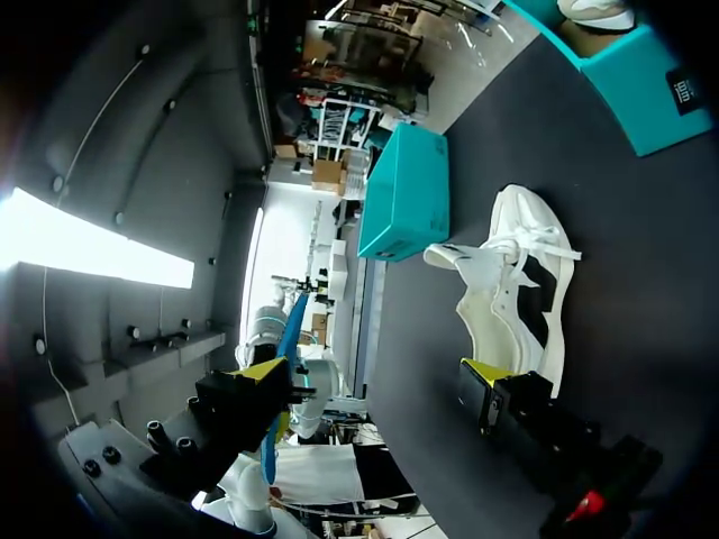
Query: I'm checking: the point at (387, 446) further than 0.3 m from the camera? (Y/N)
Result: Y
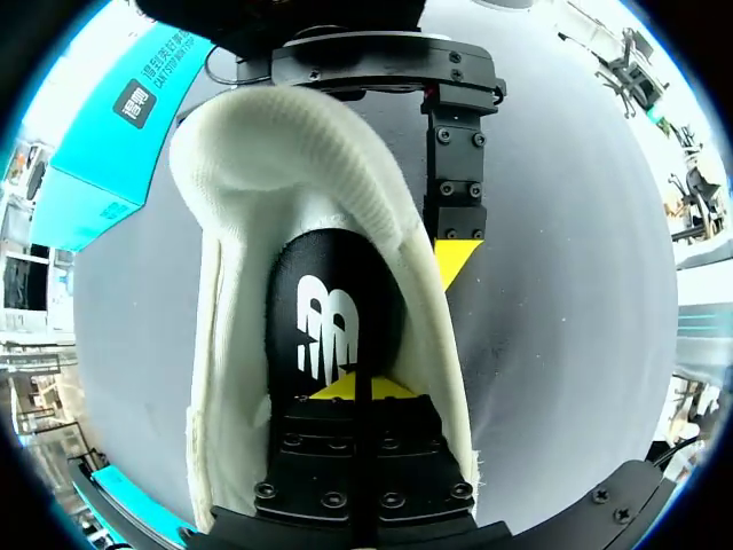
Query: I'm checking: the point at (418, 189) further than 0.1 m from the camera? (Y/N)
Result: Y
